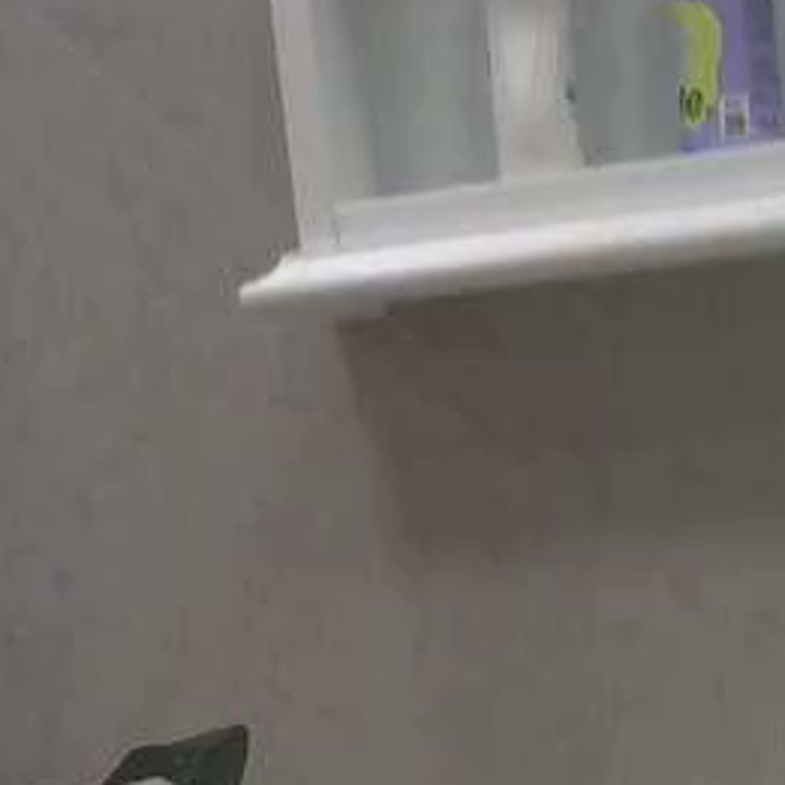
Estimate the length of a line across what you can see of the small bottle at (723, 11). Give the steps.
Actual span ~ 4.0 cm
Opposite edges: (674, 15), (770, 8)
Apparent span = sqrt((770 - 674)**2 + (15 - 8)**2) = 96 px
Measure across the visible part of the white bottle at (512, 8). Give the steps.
Actual span ~ 3.4 cm
Opposite edges: (484, 11), (565, 5)
Apparent span = sqrt((565 - 484)**2 + (11 - 5)**2) = 81 px
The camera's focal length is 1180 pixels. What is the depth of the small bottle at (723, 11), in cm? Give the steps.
Depth = focal length * actual span / apparent span = 1180 * 4.0 / 96 = 49.2 cm
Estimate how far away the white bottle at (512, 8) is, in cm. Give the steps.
Depth = focal length * actual span / apparent span = 1180 * 3.4 / 81 = 49.5 cm
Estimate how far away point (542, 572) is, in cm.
58.6
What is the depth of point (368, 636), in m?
0.61
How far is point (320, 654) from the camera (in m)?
0.61
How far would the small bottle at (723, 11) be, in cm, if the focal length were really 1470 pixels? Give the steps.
Depth = focal length * actual span / apparent span = 1470 * 4.0 / 96 = 61.2 cm
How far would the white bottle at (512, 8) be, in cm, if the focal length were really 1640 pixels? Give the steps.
Depth = focal length * actual span / apparent span = 1640 * 3.4 / 81 = 68.8 cm
